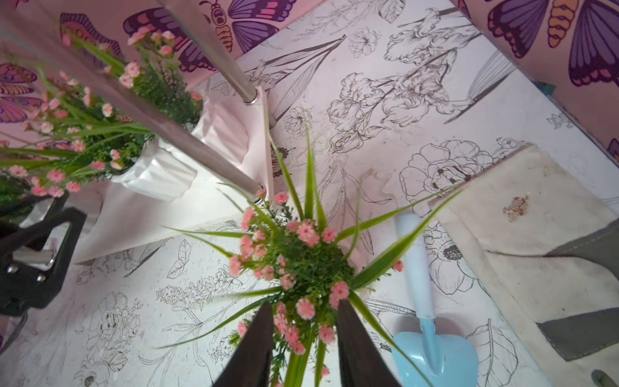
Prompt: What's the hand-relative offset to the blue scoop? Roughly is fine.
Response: 5 inches to the right, 5 inches down, 2 inches forward.

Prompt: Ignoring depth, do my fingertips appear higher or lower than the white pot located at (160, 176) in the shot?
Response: Lower.

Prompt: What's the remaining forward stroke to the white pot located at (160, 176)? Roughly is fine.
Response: Approx. 8 inches.

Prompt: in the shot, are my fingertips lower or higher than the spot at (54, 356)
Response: Higher.

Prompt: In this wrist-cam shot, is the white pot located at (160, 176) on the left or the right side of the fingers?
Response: Left.

